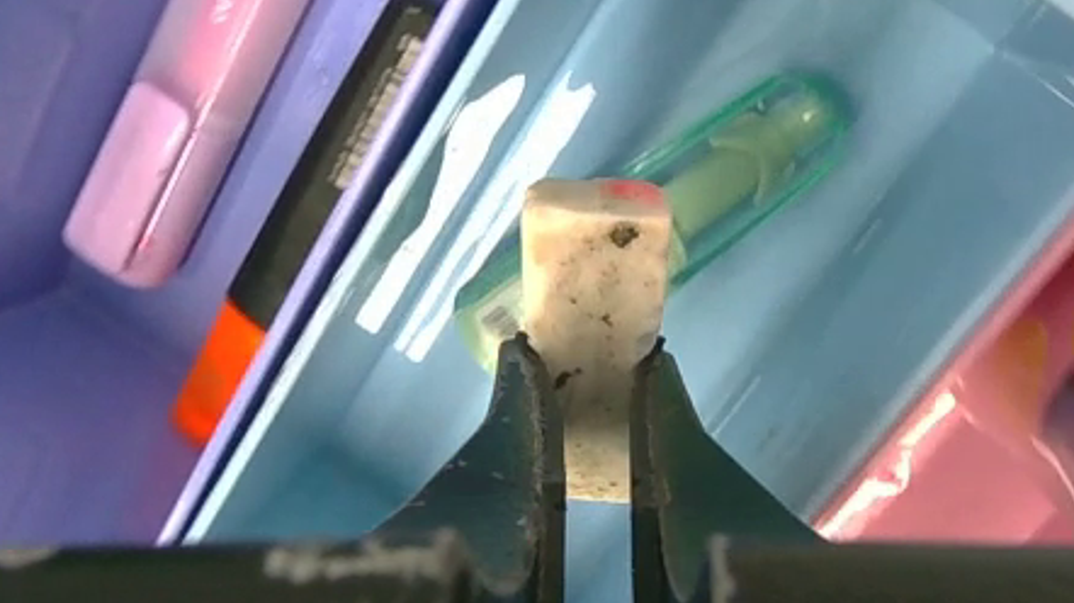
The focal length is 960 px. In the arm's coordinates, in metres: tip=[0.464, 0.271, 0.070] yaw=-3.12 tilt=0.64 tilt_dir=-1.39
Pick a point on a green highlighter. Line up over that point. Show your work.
Green highlighter: pixel (754, 154)
Going straight down, the gripper lands at: (603, 372)
Offset right in the picture ≈ 0.024 m
Offset up in the picture ≈ 0.029 m
Picture right, in the arm's axes = (cos(yaw), sin(yaw)) = (cos(-3.12), sin(-3.12)) = (-1.000, -0.022)
Picture up, in the arm's axes = (-sin(yaw), cos(yaw)) = (0.022, -1.000)
Move = offset right × picture right + offset up × picture up = 0.024 × (-1.000, -0.022) + 0.029 × (0.022, -1.000) = (-0.023, -0.030) m
Goal = tip + move = (0.464, 0.271) + (-0.023, -0.030) = (0.441, 0.241) m
Length of the move = √((-0.023)² + (-0.030)²) = 0.038 m
Already lined up (within 0.02 m)? 0.038 ≥ 0.02, so no
